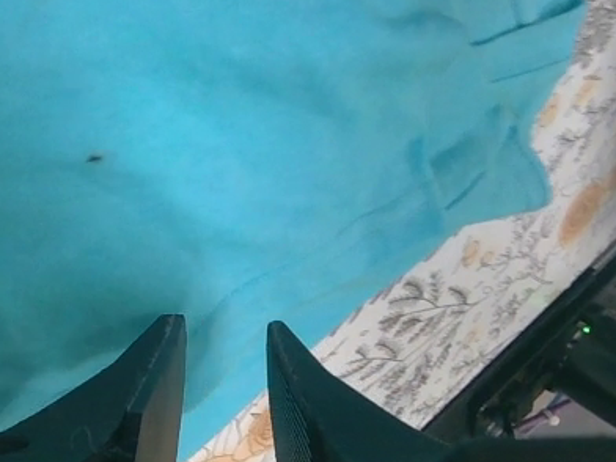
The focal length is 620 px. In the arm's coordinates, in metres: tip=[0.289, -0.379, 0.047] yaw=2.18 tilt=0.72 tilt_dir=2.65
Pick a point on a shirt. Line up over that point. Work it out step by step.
Shirt: pixel (129, 93)
Spot straight below the gripper: (174, 291)
Error right in the picture ≈ -0.008 m
Error up in the picture ≈ 0.055 m
Picture right, in the arm's axes = (cos(yaw), sin(yaw)) = (cos(2.18), sin(2.18)) = (-0.572, 0.820)
Picture up, in the arm's axes = (-sin(yaw), cos(yaw)) = (-0.820, -0.572)
Move = error right * picture right + error up * picture up = -0.008 * (-0.572, 0.820) + 0.055 * (-0.820, -0.572) = (-0.041, -0.038) m
Target = tip + move = (0.289, -0.379) + (-0.041, -0.038) = (0.248, -0.417) m
Length of the move = sqrt((-0.041)^2 + (-0.038)^2) = 0.056 m
Lined up already (within 0.02 m)? 0.056 >= 0.02, so no
